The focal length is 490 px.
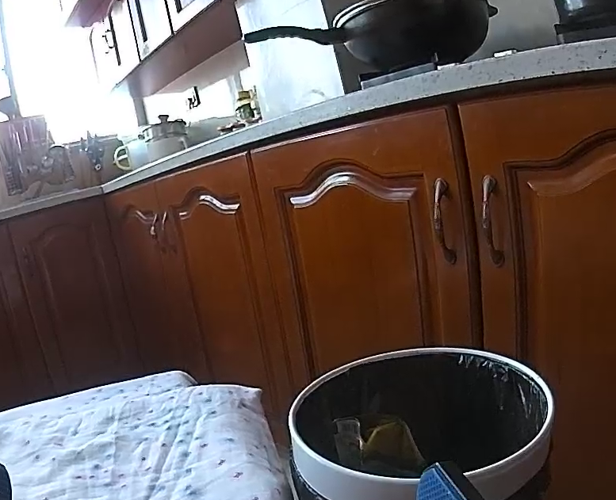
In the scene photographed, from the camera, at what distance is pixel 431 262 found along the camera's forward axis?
673 mm

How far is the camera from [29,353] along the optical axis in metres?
1.432

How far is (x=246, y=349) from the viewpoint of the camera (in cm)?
111.6

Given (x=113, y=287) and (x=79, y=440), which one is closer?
(x=79, y=440)

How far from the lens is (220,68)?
1.901 m

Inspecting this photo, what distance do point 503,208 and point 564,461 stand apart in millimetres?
344

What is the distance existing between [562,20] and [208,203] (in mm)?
826

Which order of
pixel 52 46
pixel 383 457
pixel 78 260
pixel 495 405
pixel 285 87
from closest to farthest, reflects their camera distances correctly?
pixel 383 457 < pixel 495 405 < pixel 285 87 < pixel 78 260 < pixel 52 46

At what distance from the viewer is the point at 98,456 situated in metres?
0.362

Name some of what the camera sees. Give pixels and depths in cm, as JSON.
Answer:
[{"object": "bin", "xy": [370, 492], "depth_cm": 25.6}]

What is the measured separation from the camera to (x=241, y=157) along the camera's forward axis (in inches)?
37.28

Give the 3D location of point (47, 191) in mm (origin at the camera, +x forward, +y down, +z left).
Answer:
(1810, -272, 1055)

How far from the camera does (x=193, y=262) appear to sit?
3.985 ft

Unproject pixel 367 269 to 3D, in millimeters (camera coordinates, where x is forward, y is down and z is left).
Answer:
(769, 28, -94)

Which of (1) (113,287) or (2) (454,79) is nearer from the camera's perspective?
(2) (454,79)

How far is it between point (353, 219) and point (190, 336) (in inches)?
29.66

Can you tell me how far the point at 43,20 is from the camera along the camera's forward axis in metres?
2.070

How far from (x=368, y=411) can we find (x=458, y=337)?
288 millimetres
